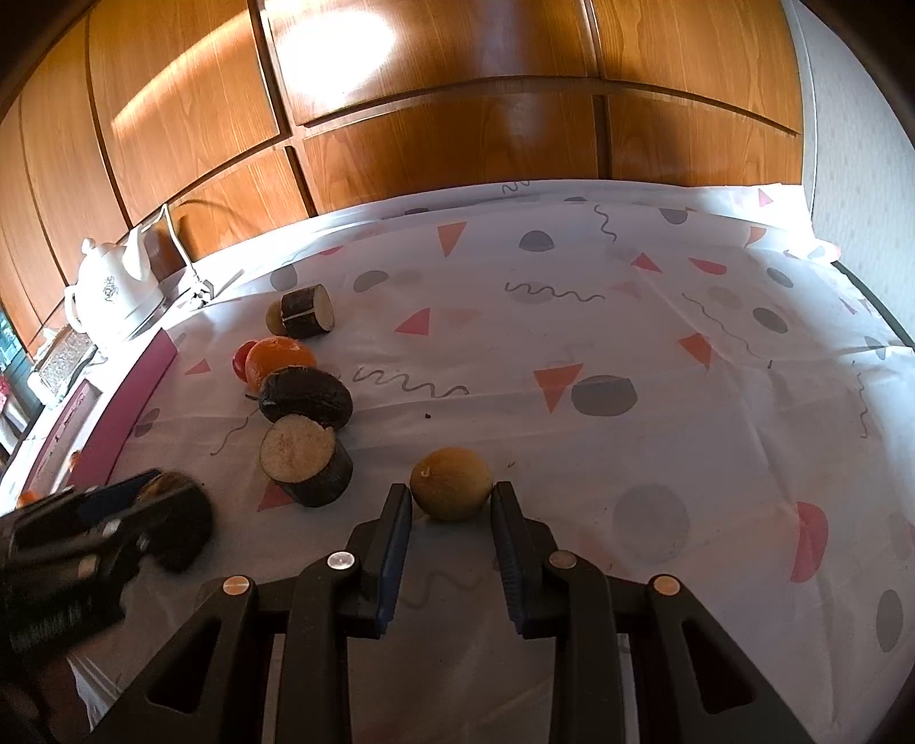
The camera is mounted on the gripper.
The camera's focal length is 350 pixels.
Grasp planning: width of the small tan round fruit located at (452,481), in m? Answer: 0.026 m
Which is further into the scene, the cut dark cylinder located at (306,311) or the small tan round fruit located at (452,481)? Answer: the cut dark cylinder
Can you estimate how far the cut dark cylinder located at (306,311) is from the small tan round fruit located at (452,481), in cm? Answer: 16.2 cm
